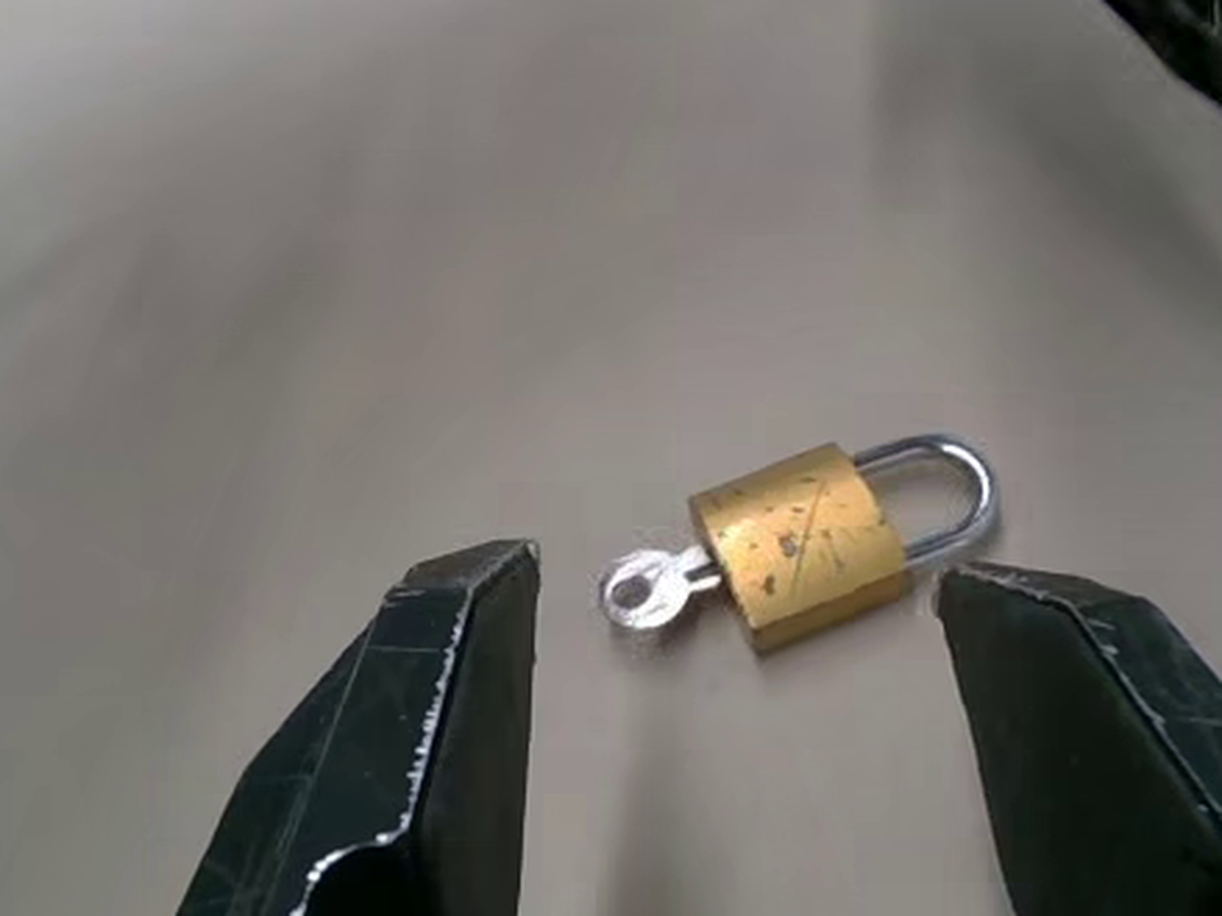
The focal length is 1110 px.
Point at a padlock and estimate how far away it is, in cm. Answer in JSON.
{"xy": [803, 547], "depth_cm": 14.6}
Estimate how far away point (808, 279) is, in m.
0.177
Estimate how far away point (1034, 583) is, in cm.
9.1
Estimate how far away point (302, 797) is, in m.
0.064
